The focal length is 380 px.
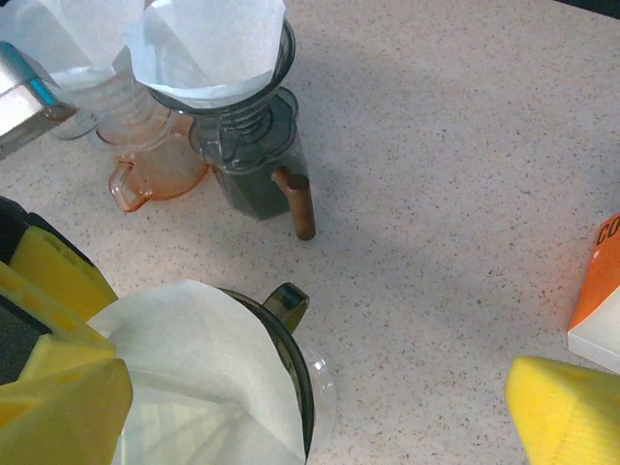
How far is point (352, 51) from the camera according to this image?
0.476 meters

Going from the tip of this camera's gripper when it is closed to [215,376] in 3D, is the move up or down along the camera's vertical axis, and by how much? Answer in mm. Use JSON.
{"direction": "down", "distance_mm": 28}

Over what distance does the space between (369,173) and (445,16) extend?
0.845 ft

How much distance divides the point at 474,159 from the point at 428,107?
83 mm

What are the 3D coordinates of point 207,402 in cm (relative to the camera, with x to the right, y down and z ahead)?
(-4.6, 7.4, 16.9)

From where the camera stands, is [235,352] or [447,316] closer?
[235,352]

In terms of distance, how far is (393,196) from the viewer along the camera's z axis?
0.392 metres

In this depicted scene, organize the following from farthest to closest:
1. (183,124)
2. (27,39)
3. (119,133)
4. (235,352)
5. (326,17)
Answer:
(326,17), (183,124), (119,133), (27,39), (235,352)

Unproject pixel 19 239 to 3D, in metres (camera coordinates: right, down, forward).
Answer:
(-0.133, 0.002, 0.171)

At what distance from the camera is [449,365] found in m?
0.325

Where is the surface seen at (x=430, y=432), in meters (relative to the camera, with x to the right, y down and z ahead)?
(0.097, 0.160, 0.306)

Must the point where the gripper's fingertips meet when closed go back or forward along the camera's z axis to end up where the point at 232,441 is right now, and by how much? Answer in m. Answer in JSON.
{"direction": "forward", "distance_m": 0.067}

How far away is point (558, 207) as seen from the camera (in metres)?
0.372

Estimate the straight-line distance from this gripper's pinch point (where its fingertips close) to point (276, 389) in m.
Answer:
0.067

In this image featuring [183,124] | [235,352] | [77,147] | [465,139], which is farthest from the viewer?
[77,147]

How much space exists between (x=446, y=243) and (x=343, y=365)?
0.152m

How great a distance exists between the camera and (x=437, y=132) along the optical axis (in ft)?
1.374

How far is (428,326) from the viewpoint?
33.9 centimetres

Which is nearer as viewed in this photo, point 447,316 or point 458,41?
point 447,316

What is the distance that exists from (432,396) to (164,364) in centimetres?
23.6

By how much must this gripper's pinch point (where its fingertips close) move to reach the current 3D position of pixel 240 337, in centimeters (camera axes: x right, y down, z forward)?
(-3.1, 0.8, 6.8)

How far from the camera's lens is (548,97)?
0.424 m

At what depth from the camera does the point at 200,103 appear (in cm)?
23.3

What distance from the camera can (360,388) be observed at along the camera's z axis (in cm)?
32.3

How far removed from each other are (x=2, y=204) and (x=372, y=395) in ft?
0.938

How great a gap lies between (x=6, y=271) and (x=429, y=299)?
0.309m

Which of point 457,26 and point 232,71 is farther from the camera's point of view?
point 457,26
